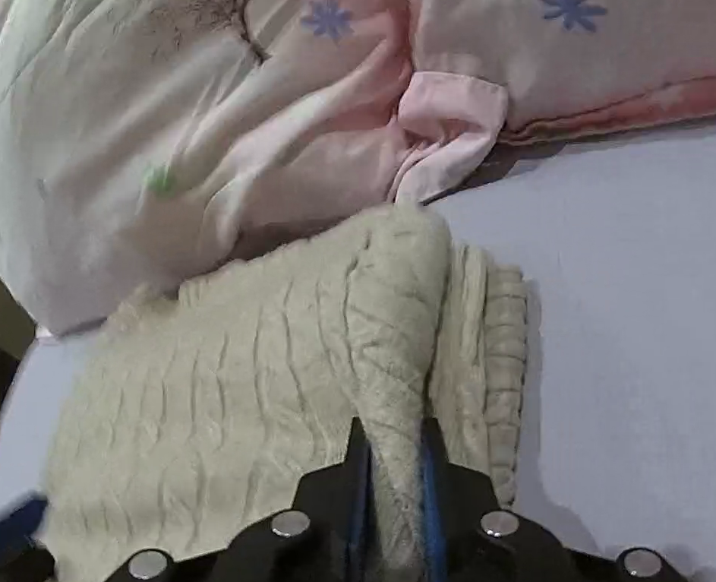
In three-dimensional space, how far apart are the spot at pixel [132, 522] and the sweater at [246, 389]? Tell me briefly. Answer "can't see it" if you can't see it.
Around 7.2 cm, point to point.
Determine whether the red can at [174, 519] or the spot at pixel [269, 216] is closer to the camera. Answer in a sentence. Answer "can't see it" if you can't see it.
can't see it
